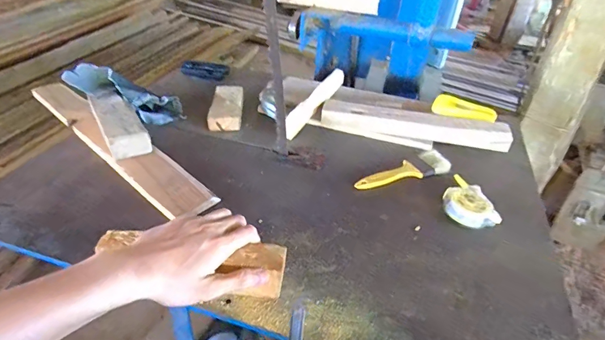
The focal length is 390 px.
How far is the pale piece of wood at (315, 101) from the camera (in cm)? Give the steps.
Edge pixels: (341, 70), (285, 132)
True size across the line of sight ≈ 16.2 cm
Size in the image = √((341 - 285)² + (132 - 70)²) = 84 px
Depth = focal length × true size / size in the image = 390 × 16.2 / 84 = 75.2 cm
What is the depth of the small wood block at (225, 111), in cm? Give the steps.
Edge pixels: (225, 85), (225, 131)
True size across the line of sight ≈ 9.2 cm
Size in the image = 131 - 85 = 46 px
Depth = focal length × true size / size in the image = 390 × 9.2 / 46 = 78.0 cm
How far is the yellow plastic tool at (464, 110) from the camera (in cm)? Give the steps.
Edge pixels: (432, 103), (497, 115)
True size across the line of sight ≈ 13.0 cm
Size in the image = √((497 - 432)² + (115 - 103)²) = 66 px
Depth = focal length × true size / size in the image = 390 × 13.0 / 66 = 76.8 cm
